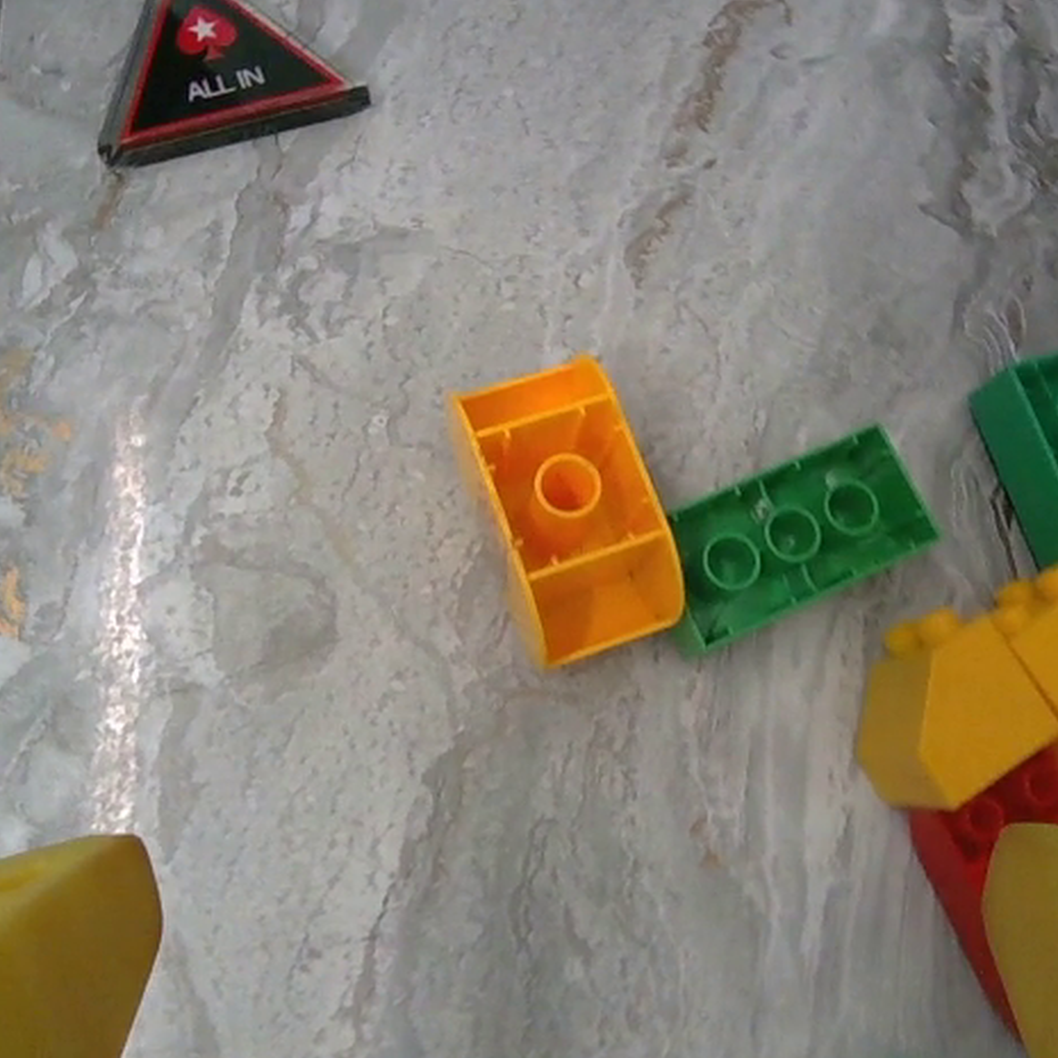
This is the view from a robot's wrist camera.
From the camera's view, relative to the yellow lego seen at (549,456), the yellow brick seen at (954,717) is on the right.
Relative to the yellow lego seen at (549,456), the green lego seen at (827,519) is, in the camera's directions, 2.5 in right, 0.5 in down and 0.8 in forward.
the on-screen vertical direction for getting the yellow lego seen at (549,456) to the yellow brick seen at (954,717) is down
